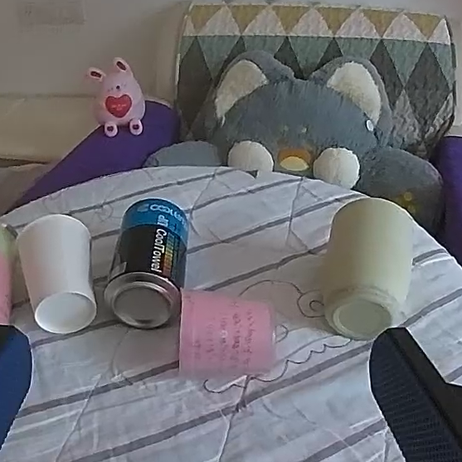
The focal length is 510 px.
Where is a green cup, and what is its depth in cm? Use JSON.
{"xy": [367, 266], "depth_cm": 37.3}
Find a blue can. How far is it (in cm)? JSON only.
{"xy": [148, 274], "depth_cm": 38.9}
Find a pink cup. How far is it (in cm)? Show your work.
Location: (225, 328)
Opposite edges: (179, 334), (275, 339)
Size in the image = √((275 − 179)² + (339 − 334)²) = 96 px
True size ≈ 6.6 cm
Distance from the camera = focal length × true size / size in the image = 510 × 6.6 / 96 = 35.1 cm
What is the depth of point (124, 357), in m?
0.39
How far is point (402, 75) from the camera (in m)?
1.04
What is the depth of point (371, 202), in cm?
41.8
